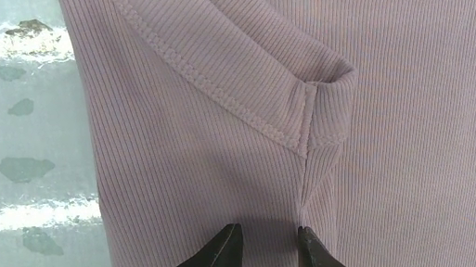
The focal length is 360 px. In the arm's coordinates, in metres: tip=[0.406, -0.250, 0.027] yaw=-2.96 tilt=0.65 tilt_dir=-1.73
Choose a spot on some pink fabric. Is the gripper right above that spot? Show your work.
Pink fabric: at (379, 98)
Going straight down, the gripper lands at: (264, 224)
Error right in the picture ≈ 0.052 m
Error up in the picture ≈ 0.054 m
Picture right, in the arm's axes = (cos(yaw), sin(yaw)) = (cos(-2.96), sin(-2.96)) = (-0.984, -0.181)
Picture up, in the arm's axes = (-sin(yaw), cos(yaw)) = (0.181, -0.984)
Move = error right × picture right + error up × picture up = 0.052 × (-0.984, -0.181) + 0.054 × (0.181, -0.984) = (-0.041, -0.063) m
New position = tip + move = (0.406, -0.250) + (-0.041, -0.063) = (0.365, -0.313) m
Distance to move = √((-0.041)² + (-0.063)²) = 0.075 m
Lined up (within 0.02 m)? 0.075 ≥ 0.02, so no
